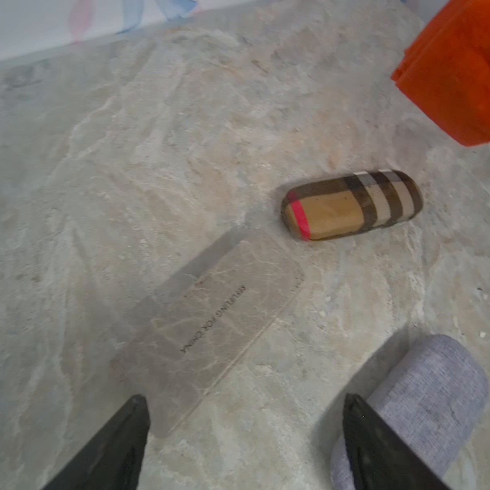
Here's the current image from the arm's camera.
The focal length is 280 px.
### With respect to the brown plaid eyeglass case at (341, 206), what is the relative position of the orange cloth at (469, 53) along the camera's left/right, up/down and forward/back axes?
right by 9.3 cm / up by 11.4 cm / back by 4.0 cm

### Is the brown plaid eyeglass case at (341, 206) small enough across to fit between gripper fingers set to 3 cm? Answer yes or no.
no

